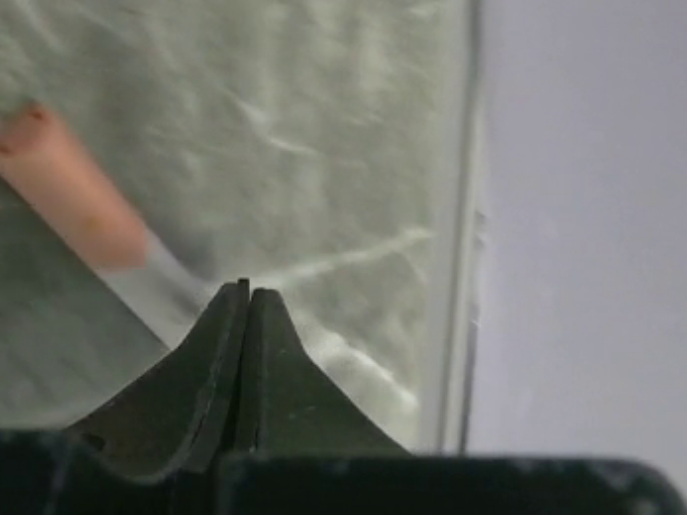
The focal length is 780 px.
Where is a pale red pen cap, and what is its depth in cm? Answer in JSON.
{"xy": [34, 151], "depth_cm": 11.9}
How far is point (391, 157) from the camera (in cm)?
19.6
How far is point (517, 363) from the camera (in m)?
0.27
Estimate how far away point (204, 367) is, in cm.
10.1
